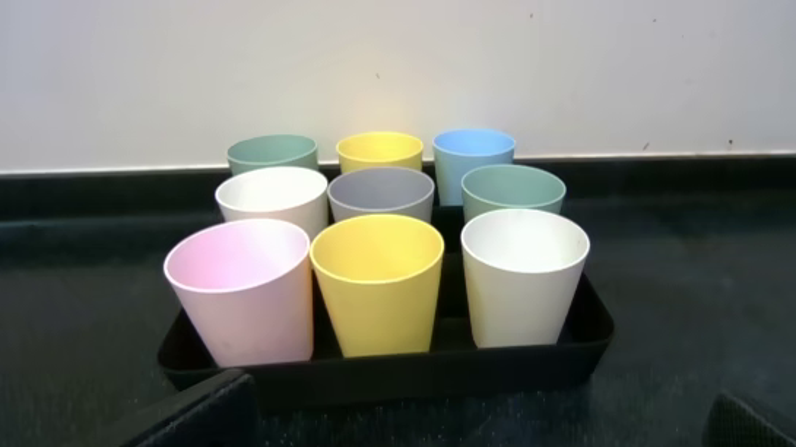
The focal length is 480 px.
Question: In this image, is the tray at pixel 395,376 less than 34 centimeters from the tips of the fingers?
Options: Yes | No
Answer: Yes

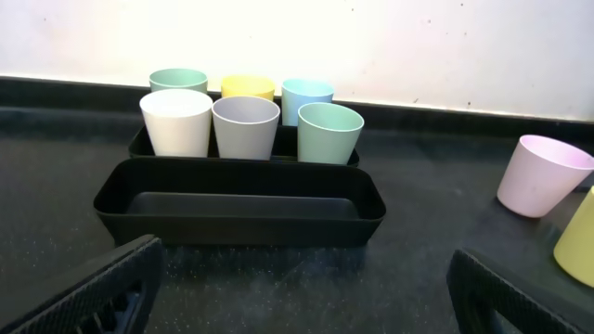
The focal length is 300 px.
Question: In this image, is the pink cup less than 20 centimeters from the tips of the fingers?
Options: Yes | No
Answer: No

